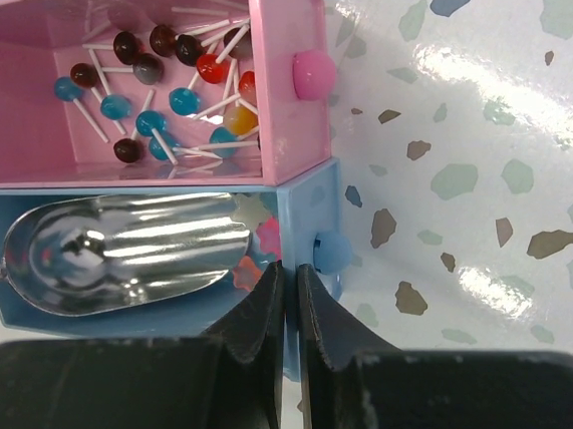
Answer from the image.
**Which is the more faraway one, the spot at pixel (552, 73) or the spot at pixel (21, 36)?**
the spot at pixel (21, 36)

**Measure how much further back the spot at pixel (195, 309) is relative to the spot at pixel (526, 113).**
4.3cm

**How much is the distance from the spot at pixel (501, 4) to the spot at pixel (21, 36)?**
21.8cm

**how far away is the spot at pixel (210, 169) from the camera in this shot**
16.6cm

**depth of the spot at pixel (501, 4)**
15.4cm

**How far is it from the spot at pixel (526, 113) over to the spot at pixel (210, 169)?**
13.2cm

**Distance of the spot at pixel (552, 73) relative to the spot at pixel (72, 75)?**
23.0cm

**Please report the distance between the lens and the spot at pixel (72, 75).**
21.6cm

